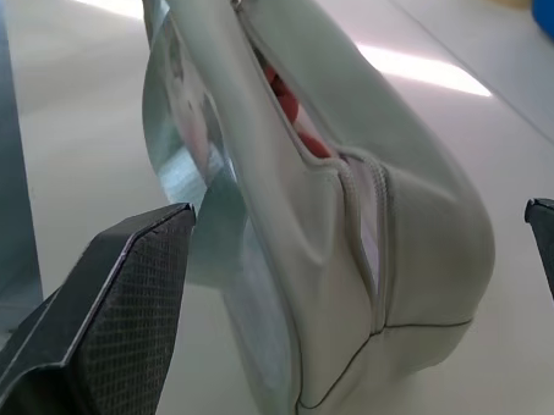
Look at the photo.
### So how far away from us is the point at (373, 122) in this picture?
16.5 centimetres from the camera.

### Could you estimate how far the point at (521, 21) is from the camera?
The point at (521, 21) sits about 47.5 centimetres away.

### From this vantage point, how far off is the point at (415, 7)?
Looks like 50.2 centimetres.

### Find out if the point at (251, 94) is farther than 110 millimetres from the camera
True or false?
true

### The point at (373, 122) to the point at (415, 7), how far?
About 40.2 centimetres, straight-line.

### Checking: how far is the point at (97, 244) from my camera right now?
Roughly 7.6 centimetres from the viewpoint.

